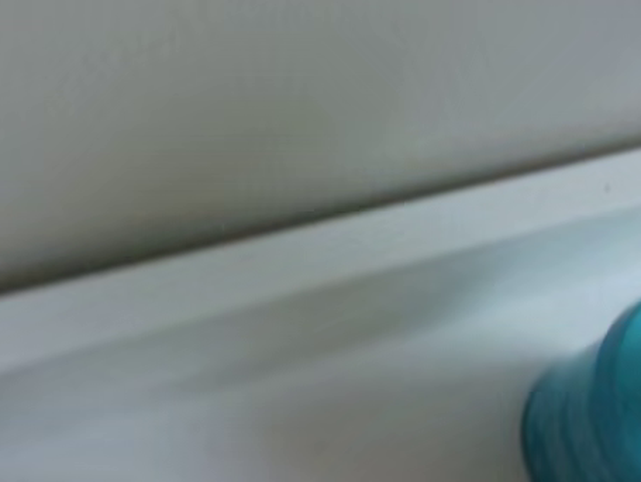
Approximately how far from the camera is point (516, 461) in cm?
28.2

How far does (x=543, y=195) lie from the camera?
25.2cm

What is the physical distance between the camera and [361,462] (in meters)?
0.27

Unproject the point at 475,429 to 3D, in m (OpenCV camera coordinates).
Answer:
(0.053, 0.064, 0.285)

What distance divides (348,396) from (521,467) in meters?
0.06

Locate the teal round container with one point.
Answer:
(631, 427)

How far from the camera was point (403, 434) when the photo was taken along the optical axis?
0.912 ft

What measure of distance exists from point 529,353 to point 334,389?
0.241ft

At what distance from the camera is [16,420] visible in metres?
0.23

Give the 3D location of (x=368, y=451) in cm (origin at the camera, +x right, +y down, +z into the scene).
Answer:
(1.6, 6.9, 27.3)

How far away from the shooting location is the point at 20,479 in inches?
9.72

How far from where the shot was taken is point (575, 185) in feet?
0.84

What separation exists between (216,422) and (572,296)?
138 millimetres

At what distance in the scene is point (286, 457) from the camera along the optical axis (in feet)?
0.87

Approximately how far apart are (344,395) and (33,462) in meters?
0.10
